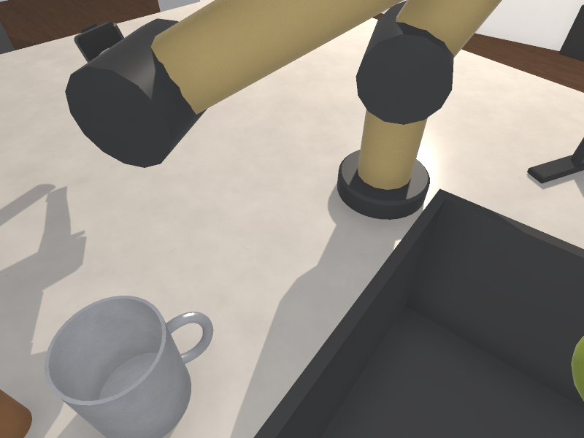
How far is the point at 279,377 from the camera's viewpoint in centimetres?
39.6

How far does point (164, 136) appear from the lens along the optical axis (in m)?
0.340

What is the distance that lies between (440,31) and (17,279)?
0.551m

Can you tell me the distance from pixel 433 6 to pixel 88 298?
0.482m

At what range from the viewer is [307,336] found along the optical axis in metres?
0.426

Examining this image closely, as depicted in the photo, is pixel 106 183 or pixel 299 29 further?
pixel 106 183

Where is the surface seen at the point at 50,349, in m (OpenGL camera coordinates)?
(-0.187, -0.101, -0.305)

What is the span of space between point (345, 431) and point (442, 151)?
0.471 m

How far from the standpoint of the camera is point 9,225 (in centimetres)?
54.2

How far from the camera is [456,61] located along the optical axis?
0.888 metres

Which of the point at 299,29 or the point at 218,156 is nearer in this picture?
the point at 299,29

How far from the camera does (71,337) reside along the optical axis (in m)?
0.327

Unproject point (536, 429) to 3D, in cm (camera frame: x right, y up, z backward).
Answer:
(22.2, -19.2, -35.9)

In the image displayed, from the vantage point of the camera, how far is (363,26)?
1034 millimetres

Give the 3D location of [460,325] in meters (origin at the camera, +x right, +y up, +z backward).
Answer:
(0.175, -0.111, -0.410)

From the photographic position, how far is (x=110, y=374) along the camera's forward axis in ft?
1.290

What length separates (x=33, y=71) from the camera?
86.5 cm

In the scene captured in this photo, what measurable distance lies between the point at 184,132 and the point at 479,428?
1.259 ft

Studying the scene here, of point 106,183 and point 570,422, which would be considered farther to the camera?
point 106,183

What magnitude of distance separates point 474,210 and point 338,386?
17.7 cm

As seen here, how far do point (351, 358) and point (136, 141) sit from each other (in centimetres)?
26.1

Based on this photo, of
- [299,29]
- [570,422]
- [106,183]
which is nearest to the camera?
[299,29]

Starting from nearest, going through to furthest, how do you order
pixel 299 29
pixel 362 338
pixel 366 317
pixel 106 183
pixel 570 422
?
pixel 366 317
pixel 362 338
pixel 299 29
pixel 570 422
pixel 106 183
